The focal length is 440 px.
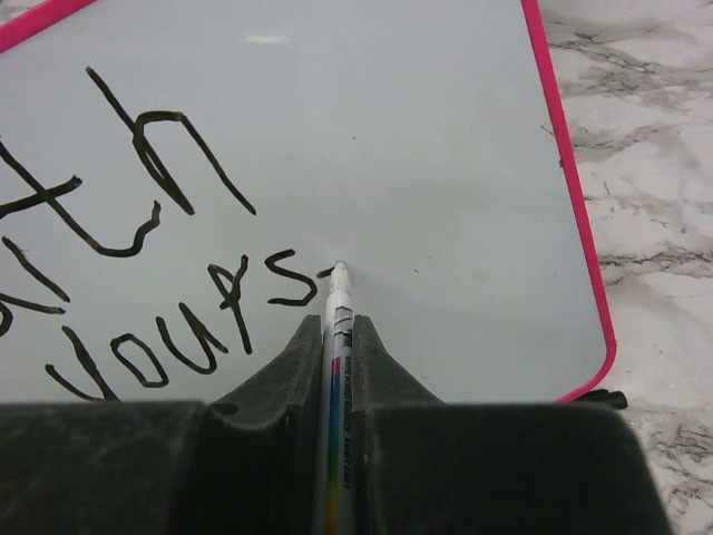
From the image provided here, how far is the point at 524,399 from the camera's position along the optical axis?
0.811 feet

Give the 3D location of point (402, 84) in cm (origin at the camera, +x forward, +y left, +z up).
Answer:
(16.4, -1.6, 7.0)

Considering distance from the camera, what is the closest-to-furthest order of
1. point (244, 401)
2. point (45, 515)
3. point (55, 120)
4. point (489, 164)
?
point (45, 515), point (244, 401), point (55, 120), point (489, 164)

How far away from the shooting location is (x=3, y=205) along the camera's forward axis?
154 mm

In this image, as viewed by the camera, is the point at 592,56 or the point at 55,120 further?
the point at 592,56

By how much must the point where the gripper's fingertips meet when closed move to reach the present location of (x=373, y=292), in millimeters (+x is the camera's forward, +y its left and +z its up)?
(50, -12, 9)

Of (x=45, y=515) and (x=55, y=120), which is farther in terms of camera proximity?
(x=55, y=120)

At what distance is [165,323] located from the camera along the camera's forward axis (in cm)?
18.5

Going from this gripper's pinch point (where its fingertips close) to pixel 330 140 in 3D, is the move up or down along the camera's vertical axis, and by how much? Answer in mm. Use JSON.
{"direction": "up", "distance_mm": 69}

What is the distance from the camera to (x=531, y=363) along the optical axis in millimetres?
237

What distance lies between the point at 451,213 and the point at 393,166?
3.4 cm

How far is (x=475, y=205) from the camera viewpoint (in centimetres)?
19.1

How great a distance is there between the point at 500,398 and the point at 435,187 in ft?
0.43

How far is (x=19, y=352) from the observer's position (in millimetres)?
178

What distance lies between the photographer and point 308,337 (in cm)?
12.1

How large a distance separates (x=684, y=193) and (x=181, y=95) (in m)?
0.33

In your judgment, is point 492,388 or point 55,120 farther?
point 492,388

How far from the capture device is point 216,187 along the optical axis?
0.547ft

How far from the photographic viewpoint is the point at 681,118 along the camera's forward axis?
32.2 cm

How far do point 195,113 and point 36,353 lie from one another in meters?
0.12

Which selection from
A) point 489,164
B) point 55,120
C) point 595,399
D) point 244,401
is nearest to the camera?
point 244,401

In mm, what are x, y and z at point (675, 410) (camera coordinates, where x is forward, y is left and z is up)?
(263, -192, -86)

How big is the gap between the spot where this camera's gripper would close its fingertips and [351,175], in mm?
63

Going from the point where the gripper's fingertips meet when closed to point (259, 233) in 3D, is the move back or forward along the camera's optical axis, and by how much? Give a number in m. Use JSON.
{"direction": "forward", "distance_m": 0.028}

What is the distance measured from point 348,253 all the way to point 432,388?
0.09m

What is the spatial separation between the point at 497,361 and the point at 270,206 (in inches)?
5.62

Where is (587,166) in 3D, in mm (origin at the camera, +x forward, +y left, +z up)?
(324, -170, 77)
